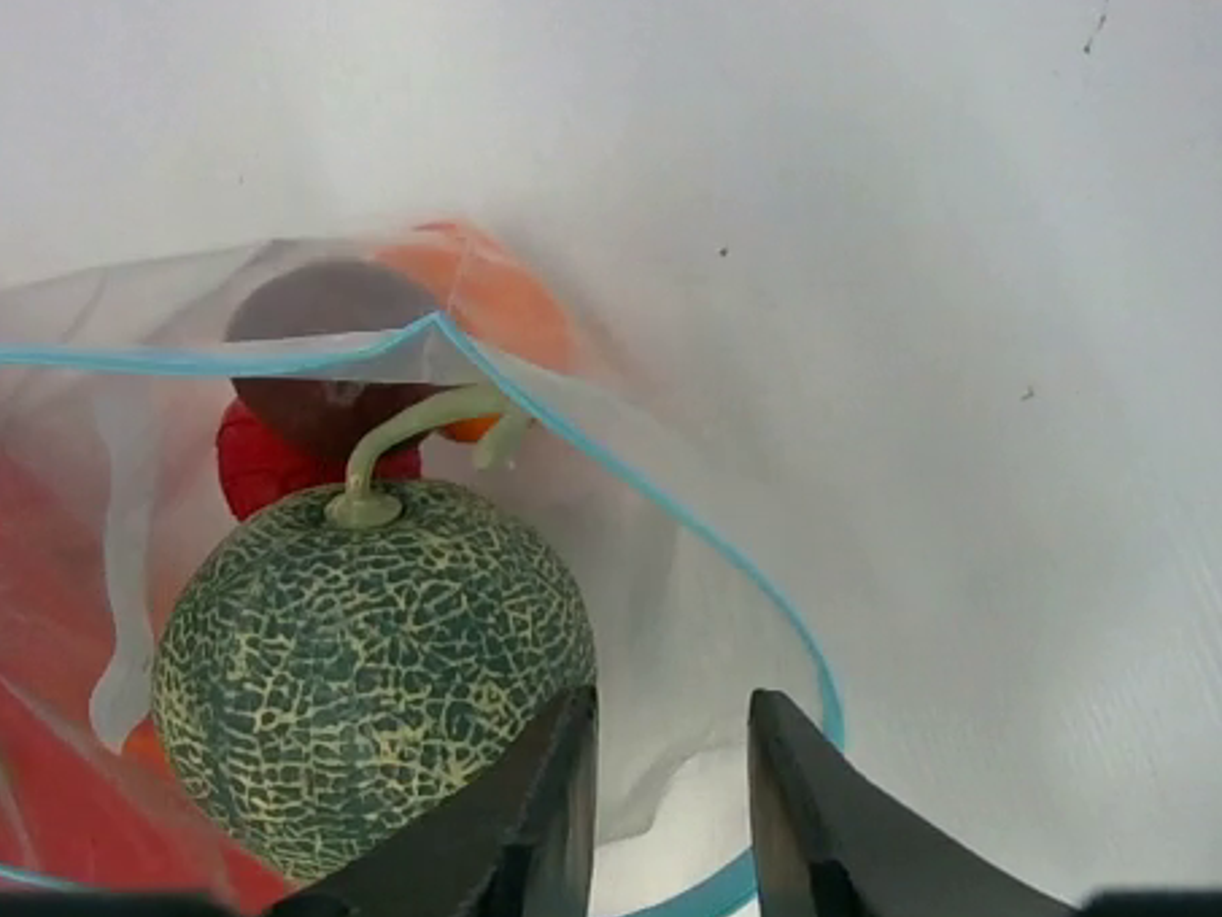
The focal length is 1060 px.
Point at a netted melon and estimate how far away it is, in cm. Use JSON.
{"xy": [376, 664], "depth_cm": 24.6}
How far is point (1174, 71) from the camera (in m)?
0.353
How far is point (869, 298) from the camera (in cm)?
38.0
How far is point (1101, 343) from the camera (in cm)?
35.6
